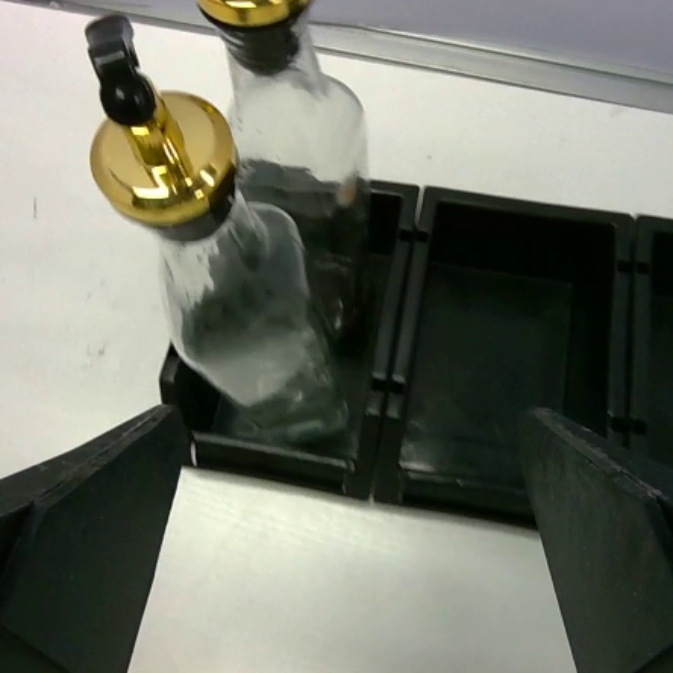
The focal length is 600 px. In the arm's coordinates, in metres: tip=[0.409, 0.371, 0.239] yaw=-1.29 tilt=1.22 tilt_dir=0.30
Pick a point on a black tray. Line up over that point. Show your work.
Black tray: pixel (467, 490)
Where the gripper would land: (371, 500)
Error right in the picture ≈ 0.052 m
Error up in the picture ≈ 0.005 m
Picture right, in the arm's axes = (cos(yaw), sin(yaw)) = (cos(-1.29), sin(-1.29)) = (0.277, -0.961)
Picture up, in the arm's axes = (-sin(yaw), cos(yaw)) = (0.961, 0.277)
Move = error right · picture right + error up · picture up = 0.052 · (0.277, -0.961) + 0.005 · (0.961, 0.277) = (0.019, -0.049) m
New position = tip + move = (0.409, 0.371) + (0.019, -0.049) = (0.428, 0.322) m
Distance to move = √(0.019² + (-0.049)²) = 0.053 m
Lined up already (within 0.02 m)? 0.053 ≥ 0.02, so no
